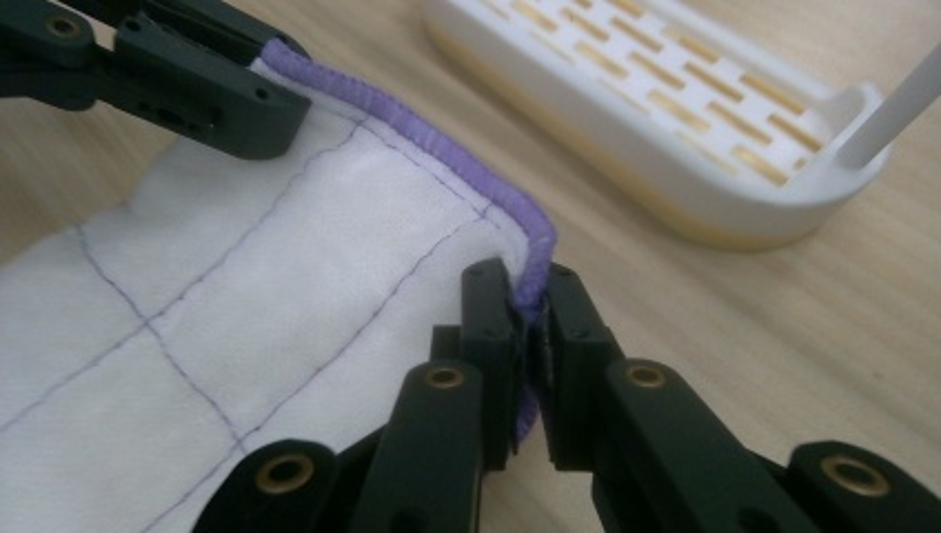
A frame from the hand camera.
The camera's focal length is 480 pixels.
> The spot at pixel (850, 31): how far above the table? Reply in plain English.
Its height is 0.0 in.
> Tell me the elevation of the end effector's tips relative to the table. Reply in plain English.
The drop is 1.0 in.
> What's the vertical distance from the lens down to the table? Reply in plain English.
The camera is at 5.0 in.
